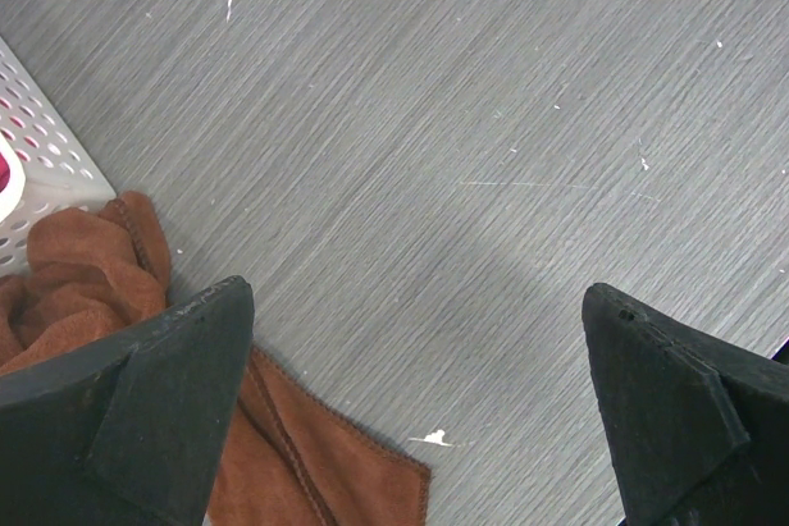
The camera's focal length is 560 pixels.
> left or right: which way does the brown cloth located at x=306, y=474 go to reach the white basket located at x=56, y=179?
left
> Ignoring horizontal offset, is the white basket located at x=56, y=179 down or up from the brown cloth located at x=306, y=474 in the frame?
up
